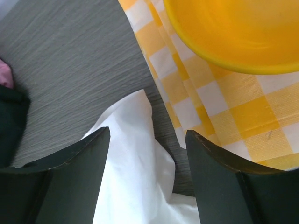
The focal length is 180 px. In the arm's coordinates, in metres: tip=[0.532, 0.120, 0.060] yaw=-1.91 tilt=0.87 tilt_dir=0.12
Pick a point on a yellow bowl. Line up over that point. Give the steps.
Yellow bowl: pixel (233, 32)
Spot straight below the gripper: (165, 126)
Gap right in the picture ≈ 0.059 m
Gap up in the picture ≈ 0.075 m
Picture right, in the arm's axes = (cos(yaw), sin(yaw)) = (cos(-1.91), sin(-1.91)) = (-0.333, -0.943)
Picture up, in the arm's axes = (-sin(yaw), cos(yaw)) = (0.943, -0.333)
Move = gap right × picture right + gap up × picture up = 0.059 × (-0.333, -0.943) + 0.075 × (0.943, -0.333) = (0.051, -0.081) m
New position = tip + move = (0.532, 0.120) + (0.051, -0.081) = (0.583, 0.039) m
Distance to move = √(0.051² + (-0.081)²) = 0.096 m
Lined up to begin with (within 0.02 m)? 0.096 ≥ 0.02, so no
